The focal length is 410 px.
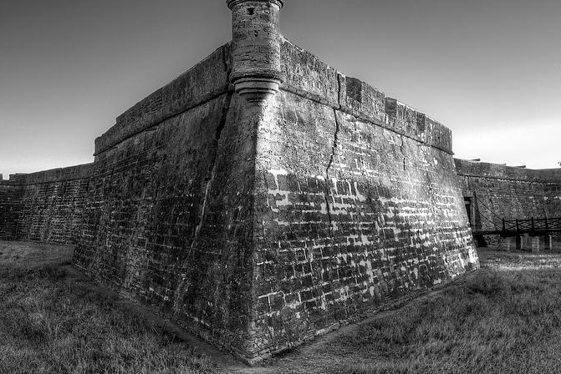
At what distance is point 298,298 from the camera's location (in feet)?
20.9

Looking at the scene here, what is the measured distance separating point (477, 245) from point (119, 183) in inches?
701

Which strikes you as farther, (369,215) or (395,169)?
(395,169)

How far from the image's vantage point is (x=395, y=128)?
1101 cm

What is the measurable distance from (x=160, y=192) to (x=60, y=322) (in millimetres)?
3312

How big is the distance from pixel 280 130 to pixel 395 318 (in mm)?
3809

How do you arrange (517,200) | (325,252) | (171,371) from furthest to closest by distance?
(517,200) > (325,252) > (171,371)

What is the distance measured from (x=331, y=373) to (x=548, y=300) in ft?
18.2

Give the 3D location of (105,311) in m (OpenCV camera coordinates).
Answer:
(-3.27, 2.33, 7.72)

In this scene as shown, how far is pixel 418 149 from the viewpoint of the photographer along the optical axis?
1221 centimetres

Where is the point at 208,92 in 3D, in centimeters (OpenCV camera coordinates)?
(-143, -190, 813)

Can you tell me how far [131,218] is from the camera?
1031 centimetres

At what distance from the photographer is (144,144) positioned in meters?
11.0

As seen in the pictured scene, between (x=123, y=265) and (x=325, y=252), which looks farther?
(x=123, y=265)

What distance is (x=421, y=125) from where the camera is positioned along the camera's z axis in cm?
1249

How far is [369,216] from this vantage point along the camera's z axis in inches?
344

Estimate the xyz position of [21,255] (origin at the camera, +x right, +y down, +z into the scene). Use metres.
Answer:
(-10.37, 2.71, 16.46)

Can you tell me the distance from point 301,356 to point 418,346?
5.51 feet

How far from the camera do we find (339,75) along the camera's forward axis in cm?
889

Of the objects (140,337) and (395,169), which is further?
(395,169)

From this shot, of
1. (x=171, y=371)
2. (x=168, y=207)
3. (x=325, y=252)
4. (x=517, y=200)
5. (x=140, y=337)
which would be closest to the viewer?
(x=171, y=371)

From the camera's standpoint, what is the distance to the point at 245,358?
5.46 m

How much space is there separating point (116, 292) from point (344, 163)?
6.20 meters
